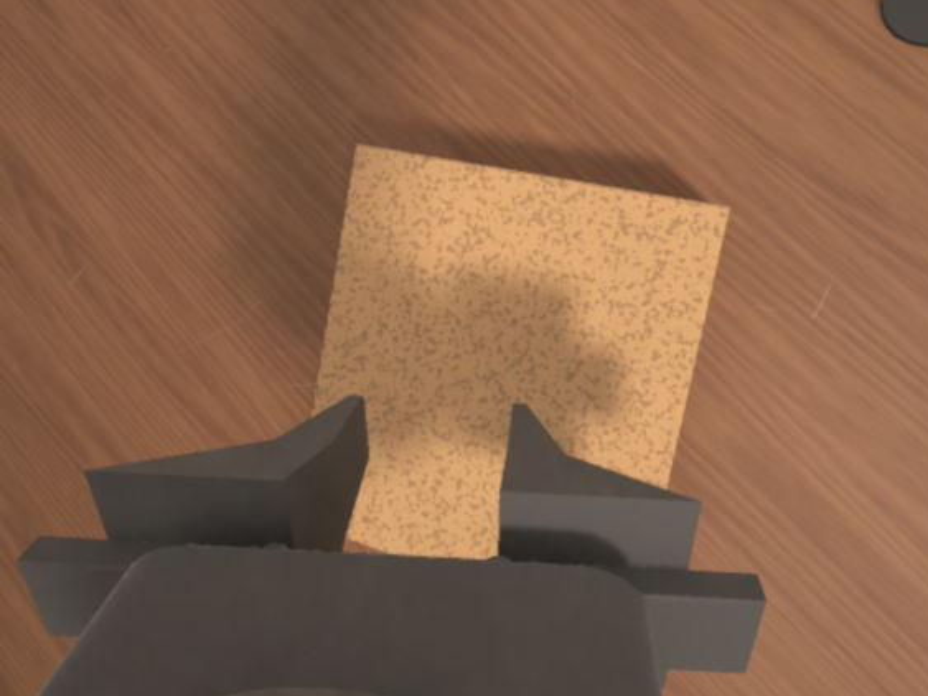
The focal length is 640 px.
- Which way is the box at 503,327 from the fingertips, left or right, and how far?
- 0.5 inches right
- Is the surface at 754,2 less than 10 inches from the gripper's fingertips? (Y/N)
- Y
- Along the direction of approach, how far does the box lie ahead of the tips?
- 1.7 inches
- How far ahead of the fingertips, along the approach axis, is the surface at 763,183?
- 3.3 inches
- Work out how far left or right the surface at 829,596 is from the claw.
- 4.5 inches right
